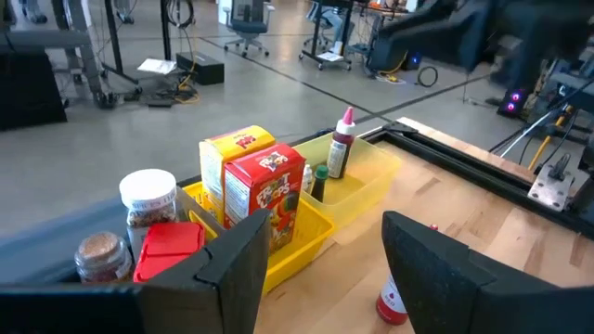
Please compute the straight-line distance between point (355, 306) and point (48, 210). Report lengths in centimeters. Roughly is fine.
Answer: 175 cm
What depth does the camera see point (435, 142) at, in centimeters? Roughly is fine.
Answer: 64 cm
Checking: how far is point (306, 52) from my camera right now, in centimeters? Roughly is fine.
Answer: 445 cm
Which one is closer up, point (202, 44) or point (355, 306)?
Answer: point (355, 306)
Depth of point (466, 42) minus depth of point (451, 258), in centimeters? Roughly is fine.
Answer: 20 cm
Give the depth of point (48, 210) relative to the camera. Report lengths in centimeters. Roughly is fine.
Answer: 148 cm
